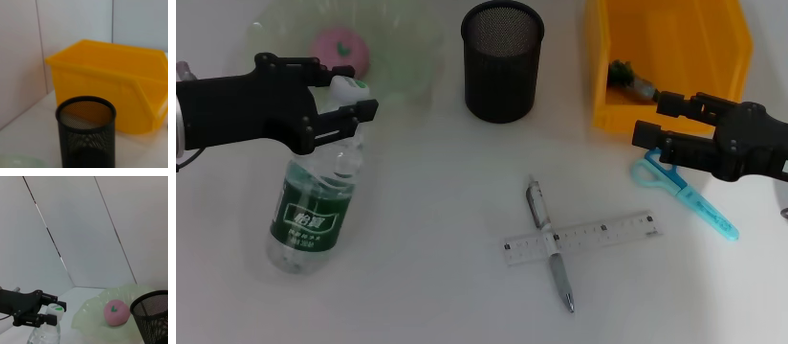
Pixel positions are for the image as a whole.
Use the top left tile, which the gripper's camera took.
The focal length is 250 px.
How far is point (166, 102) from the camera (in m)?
0.45
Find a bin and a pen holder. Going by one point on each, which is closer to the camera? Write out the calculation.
Bin: pixel (115, 91), depth ≈ 42.0 cm
Pen holder: pixel (86, 140), depth ≈ 31.9 cm
Compare the depths: 31.9 < 42.0
Closer to the camera: pen holder
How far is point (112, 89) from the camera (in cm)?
42.2
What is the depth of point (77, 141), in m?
0.32
